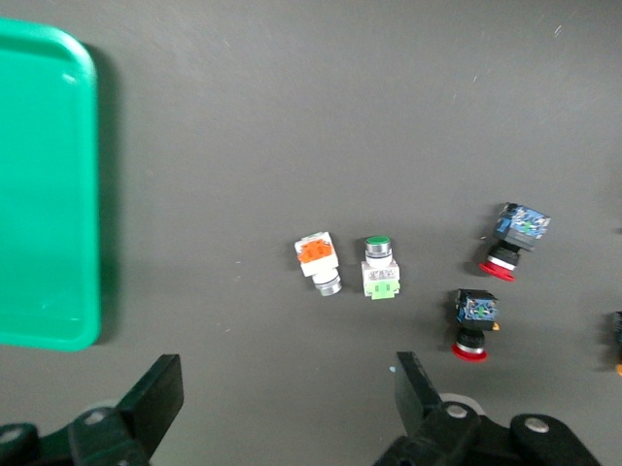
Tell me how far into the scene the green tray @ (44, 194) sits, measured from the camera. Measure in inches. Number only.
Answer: 15.6
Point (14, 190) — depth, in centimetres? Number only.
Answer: 39.6
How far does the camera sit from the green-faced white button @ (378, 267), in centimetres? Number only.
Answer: 38.9
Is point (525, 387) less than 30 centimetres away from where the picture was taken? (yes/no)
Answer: No
